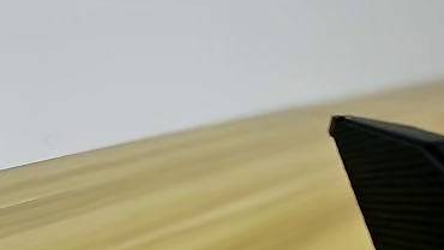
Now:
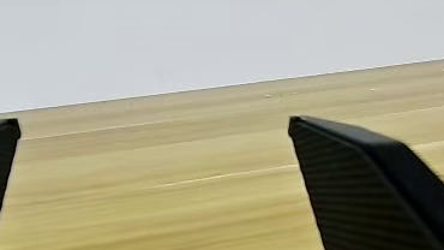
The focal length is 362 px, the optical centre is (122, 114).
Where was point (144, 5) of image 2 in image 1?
[13, 89]
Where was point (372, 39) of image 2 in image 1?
[203, 113]
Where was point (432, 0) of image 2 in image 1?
[242, 83]
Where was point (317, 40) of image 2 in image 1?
[163, 115]
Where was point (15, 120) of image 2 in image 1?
on the gripper
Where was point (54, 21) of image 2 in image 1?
out of view
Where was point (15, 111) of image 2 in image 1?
out of view
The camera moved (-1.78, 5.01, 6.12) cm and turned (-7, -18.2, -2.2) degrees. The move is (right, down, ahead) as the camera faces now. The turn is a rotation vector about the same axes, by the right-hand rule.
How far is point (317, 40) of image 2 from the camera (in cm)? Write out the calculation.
Match in image 1: (163, 115)
Lens distortion: small
Without the rotation = (163, 115) rotated by (7, 18.2, 2.2) degrees = (290, 72)
Parallax in y = 72 − 40 = 32 px
Pixels from centre = 72 − 114 = -42 px
Depth = (focal length × move down − pixels from centre × move ahead) ÷ parallax = (362 × 5.01 − (-42) × 6.12) ÷ 32 = (1813.62 − (-257.04)) ÷ 32 = 2070.66 ÷ 32 = 64.7 cm
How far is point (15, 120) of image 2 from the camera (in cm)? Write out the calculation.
Match in image 1: it moves with the camera, so can't triangulate
Depth by eye ≈ 9.8 cm
